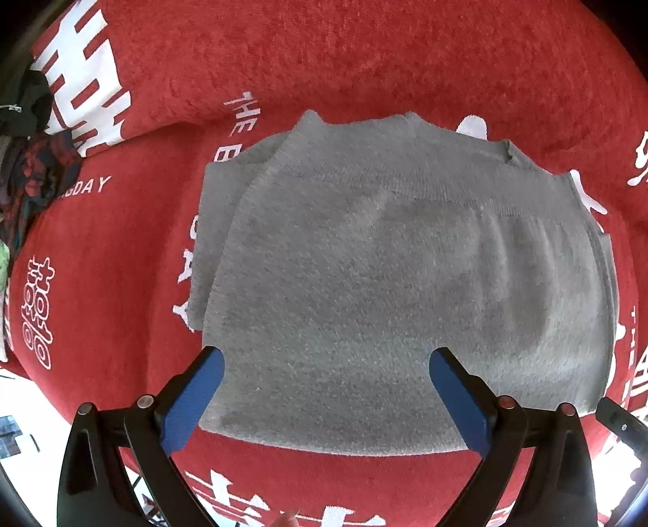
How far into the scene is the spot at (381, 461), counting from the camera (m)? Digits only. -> 0.153
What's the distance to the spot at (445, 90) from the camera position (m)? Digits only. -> 0.186
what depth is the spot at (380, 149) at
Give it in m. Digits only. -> 0.207
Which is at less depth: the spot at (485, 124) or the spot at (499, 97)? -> spot at (499, 97)
